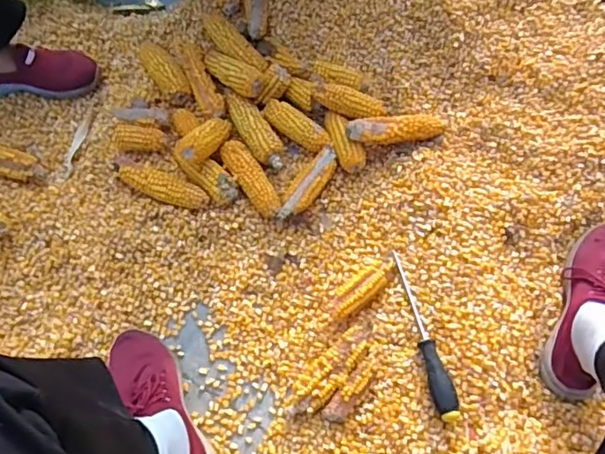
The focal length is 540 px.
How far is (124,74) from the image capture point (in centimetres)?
98.0

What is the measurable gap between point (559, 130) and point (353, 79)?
13.55 inches

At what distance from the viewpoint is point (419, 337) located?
0.75 metres

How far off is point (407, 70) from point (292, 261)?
0.40m

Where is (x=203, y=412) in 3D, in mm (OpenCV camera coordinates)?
(-142, 267, 768)

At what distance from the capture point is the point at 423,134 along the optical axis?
0.89 metres

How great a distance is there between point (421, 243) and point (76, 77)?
659 millimetres

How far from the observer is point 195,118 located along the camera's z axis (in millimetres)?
908

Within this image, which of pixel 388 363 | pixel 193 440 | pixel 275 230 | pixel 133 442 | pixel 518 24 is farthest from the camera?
pixel 518 24

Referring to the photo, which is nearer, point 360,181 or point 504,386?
point 504,386

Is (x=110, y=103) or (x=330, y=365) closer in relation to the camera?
(x=330, y=365)

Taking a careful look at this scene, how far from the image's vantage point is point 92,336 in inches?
31.46

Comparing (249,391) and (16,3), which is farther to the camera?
(16,3)

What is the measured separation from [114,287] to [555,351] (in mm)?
645

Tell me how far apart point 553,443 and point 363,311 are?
30.2 centimetres

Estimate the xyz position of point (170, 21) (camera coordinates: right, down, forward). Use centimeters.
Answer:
(-24.7, -38.3, 99.8)

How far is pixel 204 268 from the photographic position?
0.84 metres

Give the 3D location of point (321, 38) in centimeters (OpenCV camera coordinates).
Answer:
(3.5, -34.1, 96.8)

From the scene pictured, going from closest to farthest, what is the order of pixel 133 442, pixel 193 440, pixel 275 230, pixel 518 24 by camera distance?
pixel 133 442
pixel 193 440
pixel 275 230
pixel 518 24

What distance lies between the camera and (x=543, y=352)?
0.76 meters

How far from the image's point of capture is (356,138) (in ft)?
2.83

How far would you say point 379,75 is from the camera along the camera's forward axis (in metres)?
0.95

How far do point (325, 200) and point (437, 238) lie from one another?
0.627ft
